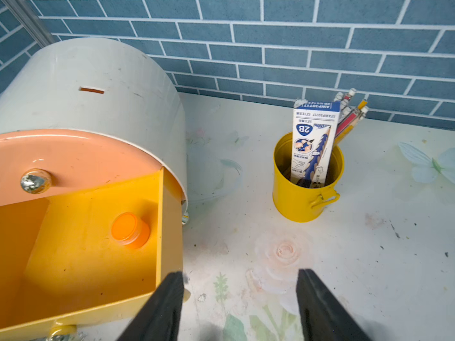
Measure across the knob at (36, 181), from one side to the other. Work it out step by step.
Physical size ≈ 2.3 cm
Edges: (36, 169), (36, 194)
Size in pixels = 194 − 169 = 25 px
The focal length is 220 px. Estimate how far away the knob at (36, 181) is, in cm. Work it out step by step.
Distance from the camera = focal length × physical size ÷ size in pixels = 220 × 2.3 ÷ 25 = 20.2 cm
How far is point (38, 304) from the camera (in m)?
0.26
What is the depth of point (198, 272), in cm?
34.8
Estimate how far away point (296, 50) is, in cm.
44.1
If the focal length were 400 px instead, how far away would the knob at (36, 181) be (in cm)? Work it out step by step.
Distance from the camera = focal length × physical size ÷ size in pixels = 400 × 2.3 ÷ 25 = 36.8 cm
